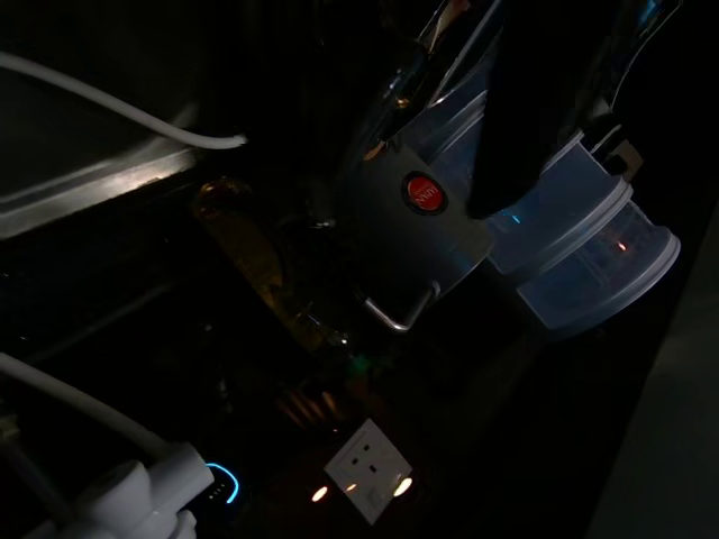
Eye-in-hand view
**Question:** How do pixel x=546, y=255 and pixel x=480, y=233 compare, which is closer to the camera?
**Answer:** pixel x=480, y=233

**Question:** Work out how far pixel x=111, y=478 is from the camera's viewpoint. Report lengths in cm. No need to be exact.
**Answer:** approximately 22 cm

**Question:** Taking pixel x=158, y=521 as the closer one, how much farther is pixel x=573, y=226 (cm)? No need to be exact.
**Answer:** approximately 29 cm

